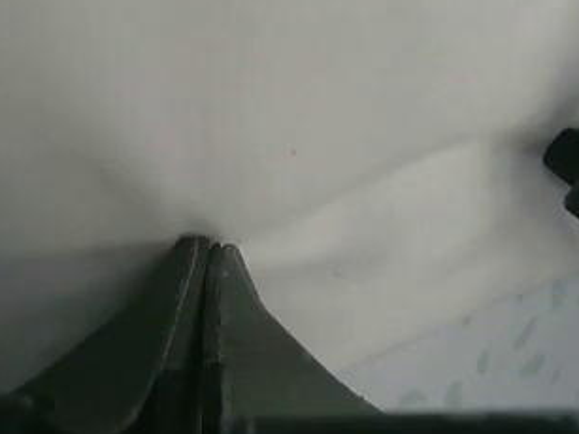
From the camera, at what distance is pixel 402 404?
234mm

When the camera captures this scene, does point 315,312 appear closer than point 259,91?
No

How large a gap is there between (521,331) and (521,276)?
0.027 m

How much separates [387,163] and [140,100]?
0.244 feet

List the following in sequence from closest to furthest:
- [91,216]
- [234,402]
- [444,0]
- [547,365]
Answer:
[234,402] < [91,216] < [444,0] < [547,365]

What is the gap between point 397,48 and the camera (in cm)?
17.0

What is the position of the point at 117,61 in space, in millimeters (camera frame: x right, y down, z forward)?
(-30, -27, 125)

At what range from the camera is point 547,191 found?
0.243 m

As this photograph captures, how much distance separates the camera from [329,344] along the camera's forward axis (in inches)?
7.73

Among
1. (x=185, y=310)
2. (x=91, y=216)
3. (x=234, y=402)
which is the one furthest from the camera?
(x=91, y=216)

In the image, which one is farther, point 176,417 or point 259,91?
point 259,91

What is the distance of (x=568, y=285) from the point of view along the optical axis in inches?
11.11

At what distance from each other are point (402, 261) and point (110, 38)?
0.357 ft

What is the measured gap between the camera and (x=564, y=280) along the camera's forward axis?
0.278m

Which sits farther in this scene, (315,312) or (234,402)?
(315,312)

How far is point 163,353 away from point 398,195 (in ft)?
0.373

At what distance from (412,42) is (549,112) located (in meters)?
0.073

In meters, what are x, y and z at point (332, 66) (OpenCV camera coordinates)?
(0.009, -0.033, 0.160)

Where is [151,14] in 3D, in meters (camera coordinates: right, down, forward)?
(-0.024, -0.036, 0.126)

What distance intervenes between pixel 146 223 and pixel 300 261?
0.152ft

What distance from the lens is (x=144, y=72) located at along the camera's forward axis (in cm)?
13.0

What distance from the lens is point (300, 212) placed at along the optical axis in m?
0.171

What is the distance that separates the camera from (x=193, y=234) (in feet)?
0.477
